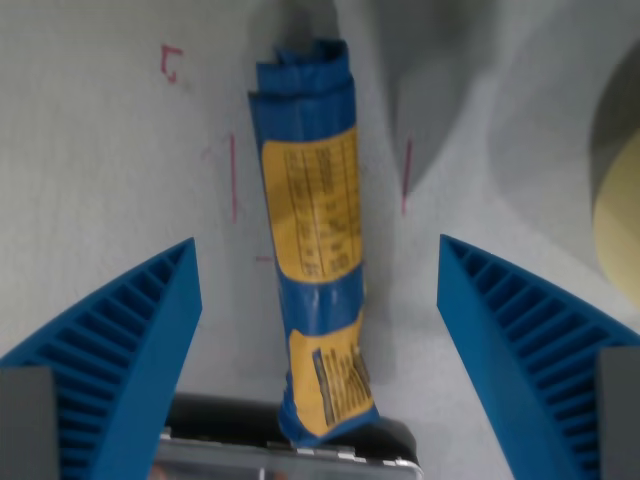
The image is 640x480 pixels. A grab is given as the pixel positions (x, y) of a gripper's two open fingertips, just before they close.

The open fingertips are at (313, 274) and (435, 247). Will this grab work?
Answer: No

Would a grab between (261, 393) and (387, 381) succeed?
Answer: No

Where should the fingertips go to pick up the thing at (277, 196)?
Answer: [[251, 259], [390, 245]]

